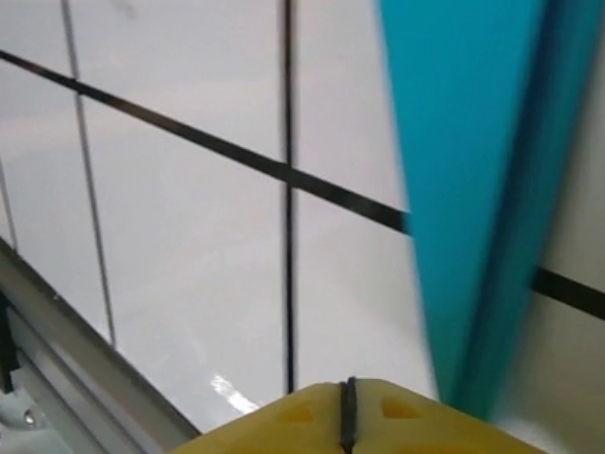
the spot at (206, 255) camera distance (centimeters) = 15.8
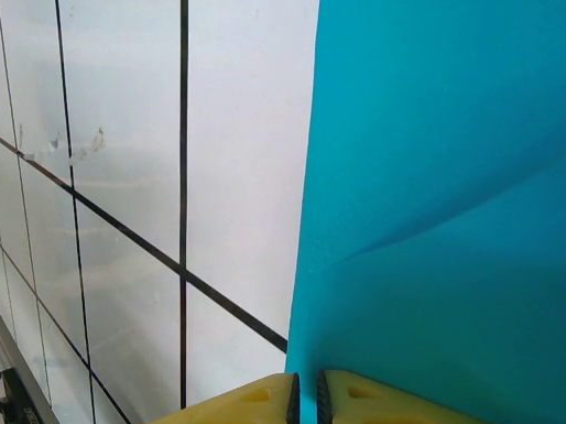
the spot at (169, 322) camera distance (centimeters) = 15.2
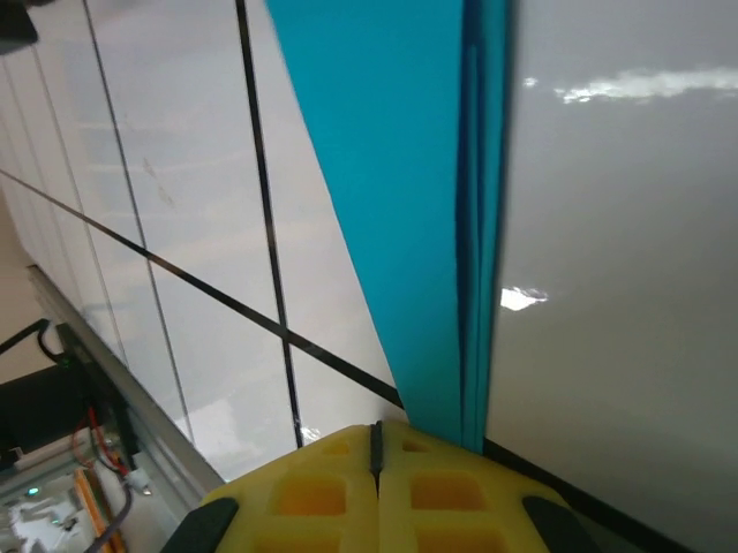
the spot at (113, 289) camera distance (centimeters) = 25.0
